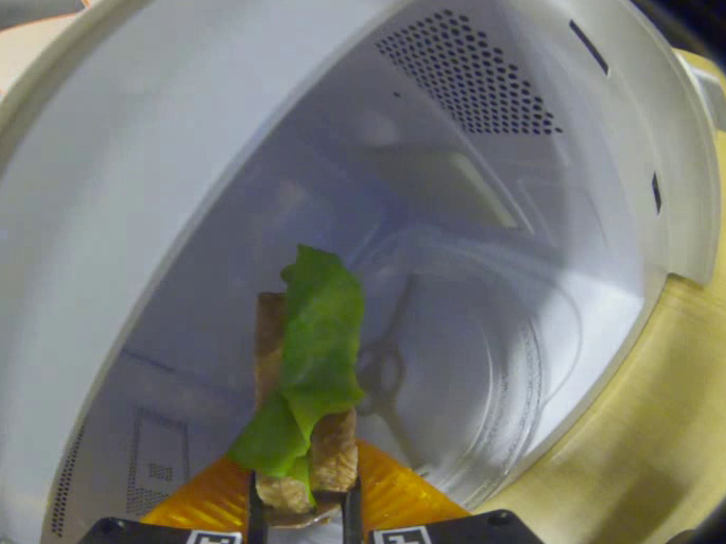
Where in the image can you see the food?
(308,364)

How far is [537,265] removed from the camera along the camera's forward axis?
196mm

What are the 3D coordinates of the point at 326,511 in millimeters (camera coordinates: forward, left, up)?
(88, 8, -92)

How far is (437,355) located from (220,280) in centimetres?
17.9

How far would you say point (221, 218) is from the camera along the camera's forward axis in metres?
0.246

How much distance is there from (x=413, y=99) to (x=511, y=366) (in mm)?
162

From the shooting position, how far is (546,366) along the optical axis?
16.0cm

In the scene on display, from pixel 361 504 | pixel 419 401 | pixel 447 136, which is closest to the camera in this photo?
pixel 361 504

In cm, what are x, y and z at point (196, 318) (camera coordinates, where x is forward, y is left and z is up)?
(25.1, 13.5, -4.3)

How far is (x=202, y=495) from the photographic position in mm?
71

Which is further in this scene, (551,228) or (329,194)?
(329,194)

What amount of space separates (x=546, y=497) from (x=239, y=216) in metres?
0.315

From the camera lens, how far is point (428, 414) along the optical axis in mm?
191

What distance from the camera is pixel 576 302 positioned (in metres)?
0.166

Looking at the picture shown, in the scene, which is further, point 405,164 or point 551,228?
point 405,164

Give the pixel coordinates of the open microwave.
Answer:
(275, 99)

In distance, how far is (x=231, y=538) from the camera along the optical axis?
0.167 ft

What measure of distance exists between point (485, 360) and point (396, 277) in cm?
11.5

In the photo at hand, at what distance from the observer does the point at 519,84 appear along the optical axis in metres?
0.082
